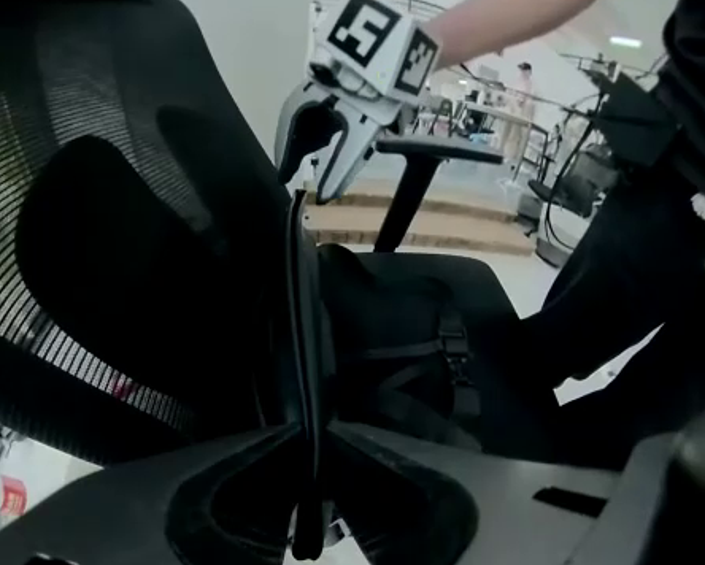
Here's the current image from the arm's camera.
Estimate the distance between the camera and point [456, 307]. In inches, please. approximately 16.8in
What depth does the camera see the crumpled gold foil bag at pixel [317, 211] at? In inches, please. I can't answer that: there isn't a crumpled gold foil bag in the photo.
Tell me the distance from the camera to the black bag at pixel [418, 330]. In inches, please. approximately 15.0in
